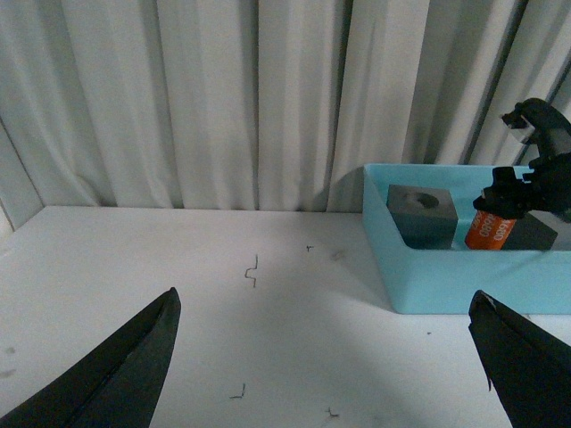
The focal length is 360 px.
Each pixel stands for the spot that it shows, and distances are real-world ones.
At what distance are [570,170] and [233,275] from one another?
1.289ft

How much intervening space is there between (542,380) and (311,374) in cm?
31.3

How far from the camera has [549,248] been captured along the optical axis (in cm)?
45.7

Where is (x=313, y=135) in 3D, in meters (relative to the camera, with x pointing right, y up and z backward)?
(0.044, 0.130, -0.549)

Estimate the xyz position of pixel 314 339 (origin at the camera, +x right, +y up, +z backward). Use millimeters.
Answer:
(33, -135, -400)

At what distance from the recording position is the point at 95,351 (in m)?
0.074

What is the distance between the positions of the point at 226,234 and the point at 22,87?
0.355 meters

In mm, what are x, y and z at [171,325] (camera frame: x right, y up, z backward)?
(-30, -29, -95)

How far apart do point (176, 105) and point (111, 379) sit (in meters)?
0.506

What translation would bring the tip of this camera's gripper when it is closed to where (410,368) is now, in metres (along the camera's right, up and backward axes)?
(0.122, -0.134, -0.266)

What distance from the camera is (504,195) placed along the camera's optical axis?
40.0 centimetres

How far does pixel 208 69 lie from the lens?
0.492 meters

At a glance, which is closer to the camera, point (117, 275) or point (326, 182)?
point (117, 275)

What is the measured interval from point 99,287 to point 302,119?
36.7 cm

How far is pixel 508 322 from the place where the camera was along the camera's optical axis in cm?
8.4

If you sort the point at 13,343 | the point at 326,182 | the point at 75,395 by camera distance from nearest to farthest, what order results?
the point at 75,395
the point at 13,343
the point at 326,182

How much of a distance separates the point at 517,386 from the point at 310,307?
0.368 metres

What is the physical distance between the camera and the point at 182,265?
0.505 meters

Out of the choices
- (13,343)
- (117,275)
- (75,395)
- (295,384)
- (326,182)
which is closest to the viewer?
(75,395)

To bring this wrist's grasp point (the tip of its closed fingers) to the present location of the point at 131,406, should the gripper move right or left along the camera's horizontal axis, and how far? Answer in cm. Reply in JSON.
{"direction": "left", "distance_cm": 4.2}

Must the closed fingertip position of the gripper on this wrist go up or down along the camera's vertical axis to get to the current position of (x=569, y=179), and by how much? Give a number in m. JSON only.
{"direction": "up", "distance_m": 0.058}

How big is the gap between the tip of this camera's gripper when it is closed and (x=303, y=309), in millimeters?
347

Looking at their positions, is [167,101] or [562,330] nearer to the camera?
[562,330]

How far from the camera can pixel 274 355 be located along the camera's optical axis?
380 mm

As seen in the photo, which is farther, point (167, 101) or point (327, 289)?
point (167, 101)

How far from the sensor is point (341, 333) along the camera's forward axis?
40.8 cm

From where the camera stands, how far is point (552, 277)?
0.392 meters
